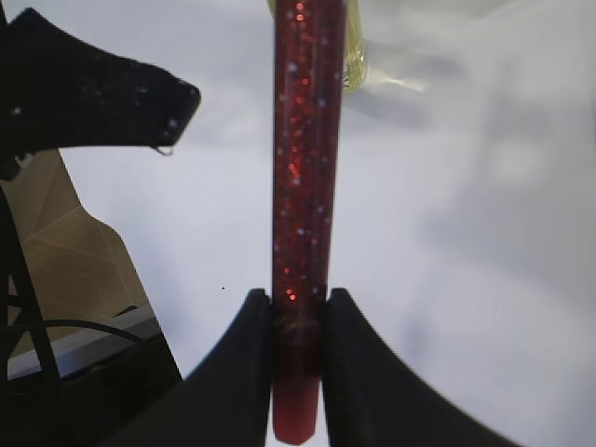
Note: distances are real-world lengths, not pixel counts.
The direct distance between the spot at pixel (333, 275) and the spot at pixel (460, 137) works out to 0.163 metres.
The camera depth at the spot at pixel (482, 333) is 0.359 metres.
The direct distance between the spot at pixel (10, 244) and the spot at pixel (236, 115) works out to 0.280 metres.
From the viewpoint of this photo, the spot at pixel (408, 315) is 0.375 metres away.
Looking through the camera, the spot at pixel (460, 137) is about 0.400 metres away.
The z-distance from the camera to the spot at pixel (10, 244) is 0.492 metres.
